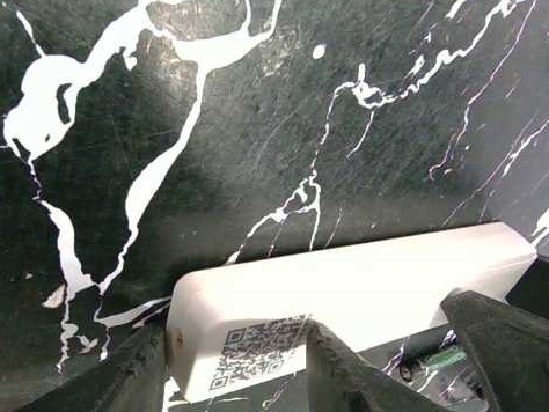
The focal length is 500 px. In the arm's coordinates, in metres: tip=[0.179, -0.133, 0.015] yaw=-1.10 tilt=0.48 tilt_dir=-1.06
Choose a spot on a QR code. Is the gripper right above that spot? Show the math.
QR code: at (261, 344)
Going straight down, the gripper lands at: (235, 327)
Error right in the picture ~ 0.003 m
Error up in the picture ~ 0.005 m (as if seen from straight overhead; perspective puts the point's pixel below the landing spot)
Picture right, in the arm's axes = (cos(yaw), sin(yaw)) = (cos(-1.10), sin(-1.10)) = (0.454, -0.891)
Picture up, in the arm's axes = (-sin(yaw), cos(yaw)) = (0.891, 0.454)
Move = error right * picture right + error up * picture up = 0.003 * (0.454, -0.891) + 0.005 * (0.891, 0.454) = (0.006, 0.000) m
New position = tip + move = (0.179, -0.133) + (0.006, 0.000) = (0.185, -0.133) m
Length of the move = sqrt(0.006**2 + 0.000**2) = 0.006 m
Lined up (within 0.02 m)? 0.006 < 0.02, so yes
